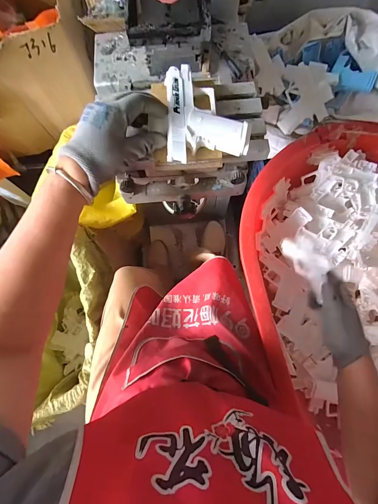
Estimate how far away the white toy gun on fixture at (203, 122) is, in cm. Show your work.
Edge pixels: (186, 64), (186, 163)
Real size: about 13.0 cm
Apparent size = 163 - 64 = 99 px
Focal length: about 270 px
Distance from the camera = focal length * real size / apparent size = 270 * 13.0 / 99 = 35.5 cm
